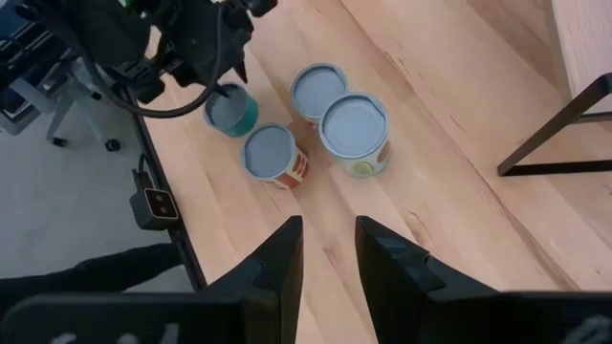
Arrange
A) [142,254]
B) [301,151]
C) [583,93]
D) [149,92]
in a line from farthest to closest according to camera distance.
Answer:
[142,254], [301,151], [149,92], [583,93]

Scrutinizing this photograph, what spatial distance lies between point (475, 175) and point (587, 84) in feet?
0.497

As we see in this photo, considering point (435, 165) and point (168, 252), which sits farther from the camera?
point (168, 252)

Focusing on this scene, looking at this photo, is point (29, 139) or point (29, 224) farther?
point (29, 139)

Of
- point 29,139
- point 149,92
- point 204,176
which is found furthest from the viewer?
point 29,139

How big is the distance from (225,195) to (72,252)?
5.221ft

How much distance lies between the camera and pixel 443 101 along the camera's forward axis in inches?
13.72

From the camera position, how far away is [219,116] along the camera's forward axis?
0.398 m

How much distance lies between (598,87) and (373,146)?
0.151 metres

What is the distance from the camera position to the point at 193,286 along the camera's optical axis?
386mm

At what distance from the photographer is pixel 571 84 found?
0.601 ft

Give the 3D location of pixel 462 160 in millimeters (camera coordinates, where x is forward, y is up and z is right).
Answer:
(329, 16, 168)

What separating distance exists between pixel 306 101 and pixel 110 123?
169.7 centimetres

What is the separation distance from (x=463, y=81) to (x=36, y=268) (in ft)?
6.798

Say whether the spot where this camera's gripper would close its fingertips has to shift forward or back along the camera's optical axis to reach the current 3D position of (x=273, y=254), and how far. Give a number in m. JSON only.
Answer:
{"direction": "back", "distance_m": 0.035}

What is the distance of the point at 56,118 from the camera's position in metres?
1.642

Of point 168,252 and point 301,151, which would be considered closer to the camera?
point 301,151

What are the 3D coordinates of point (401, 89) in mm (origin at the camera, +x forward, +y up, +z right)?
(366, 101, 114)

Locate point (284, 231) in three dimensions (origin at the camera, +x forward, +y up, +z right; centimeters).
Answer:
(9.0, -1.6, -0.6)

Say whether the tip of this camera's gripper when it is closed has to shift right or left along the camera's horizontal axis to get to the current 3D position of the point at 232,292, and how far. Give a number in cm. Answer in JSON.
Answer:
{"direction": "left", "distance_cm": 2.4}

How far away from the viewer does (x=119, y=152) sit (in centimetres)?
159.6

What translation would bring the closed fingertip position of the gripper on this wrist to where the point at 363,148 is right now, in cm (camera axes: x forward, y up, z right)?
(17.4, 4.2, 4.3)

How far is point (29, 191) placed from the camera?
173.0cm

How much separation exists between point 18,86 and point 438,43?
1.584 metres

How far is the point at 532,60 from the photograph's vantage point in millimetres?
331

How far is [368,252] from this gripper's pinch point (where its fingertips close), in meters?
0.020

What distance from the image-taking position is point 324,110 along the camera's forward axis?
0.977 feet
